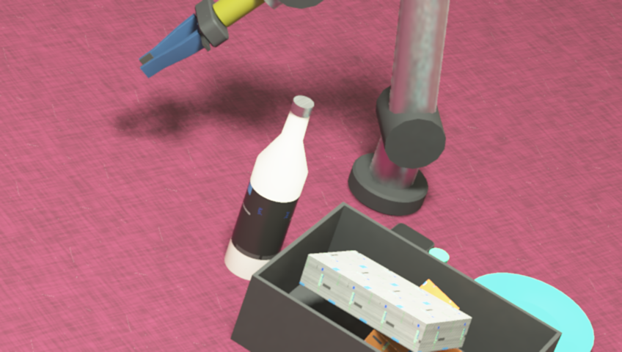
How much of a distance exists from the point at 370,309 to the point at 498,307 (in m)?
0.226

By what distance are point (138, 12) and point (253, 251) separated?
2.277ft

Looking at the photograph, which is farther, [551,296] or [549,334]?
[551,296]

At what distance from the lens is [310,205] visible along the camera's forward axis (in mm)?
3446

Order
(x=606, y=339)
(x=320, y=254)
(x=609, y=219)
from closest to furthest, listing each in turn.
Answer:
(x=320, y=254)
(x=606, y=339)
(x=609, y=219)

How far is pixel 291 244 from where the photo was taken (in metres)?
3.146

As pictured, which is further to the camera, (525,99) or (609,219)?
(525,99)

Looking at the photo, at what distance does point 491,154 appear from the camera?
3.709 m

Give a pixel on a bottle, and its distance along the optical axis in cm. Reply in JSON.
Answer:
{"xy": [271, 196], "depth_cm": 316.4}

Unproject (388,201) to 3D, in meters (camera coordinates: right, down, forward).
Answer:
(0.121, 0.040, 3.464)

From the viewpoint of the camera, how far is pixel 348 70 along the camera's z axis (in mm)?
3796

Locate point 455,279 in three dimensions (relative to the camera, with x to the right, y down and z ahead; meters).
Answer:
(0.211, 0.150, 3.209)

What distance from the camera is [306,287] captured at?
3.140 meters

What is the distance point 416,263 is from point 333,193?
0.299 metres

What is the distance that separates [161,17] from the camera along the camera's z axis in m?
3.766

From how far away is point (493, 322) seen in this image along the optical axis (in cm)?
320.6

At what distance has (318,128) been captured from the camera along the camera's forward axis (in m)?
3.626

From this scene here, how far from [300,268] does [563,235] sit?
0.549 m
